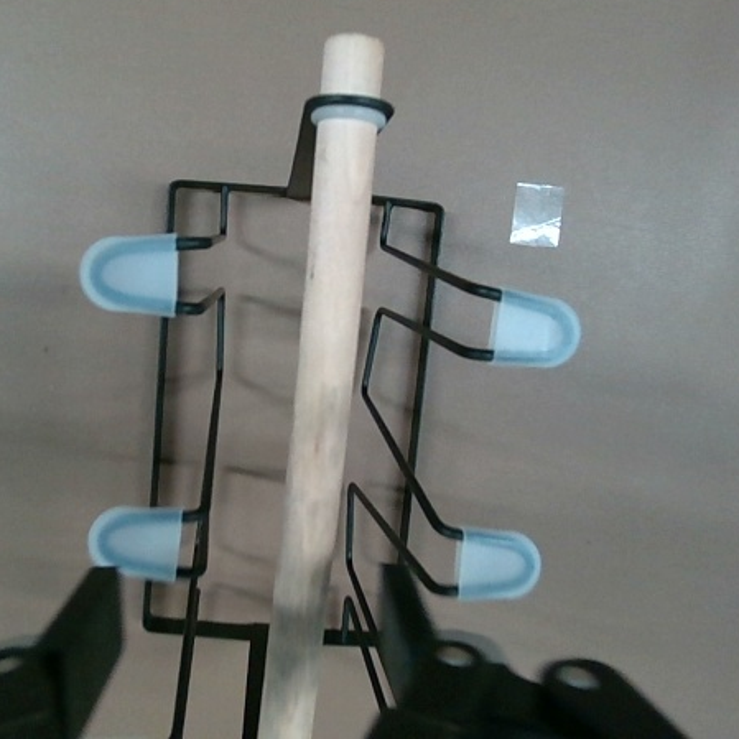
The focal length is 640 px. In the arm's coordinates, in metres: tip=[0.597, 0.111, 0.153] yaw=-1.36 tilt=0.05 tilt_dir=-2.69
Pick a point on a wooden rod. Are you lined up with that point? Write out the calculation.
Wooden rod: at (343, 171)
Spot straight below the gripper: (267, 431)
Gap right in the image ≈ 0.023 m
Gap up in the image ≈ 0.103 m
Image right, in the arm's axes = (cos(yaw), sin(yaw)) = (cos(-1.36), sin(-1.36)) = (0.209, -0.978)
Image up, in the arm's axes = (-sin(yaw), cos(yaw)) = (0.978, 0.209)
Move = gap right × image right + gap up × image up = 0.023 × (0.209, -0.978) + 0.103 × (0.978, 0.209) = (0.106, -0.001) m
Target = tip + move = (0.597, 0.111) + (0.106, -0.001) = (0.703, 0.110) m
Distance to move = √(0.106² + (-0.001)²) = 0.106 m
Lined up (within 0.02 m)? 0.106 ≥ 0.02, so no
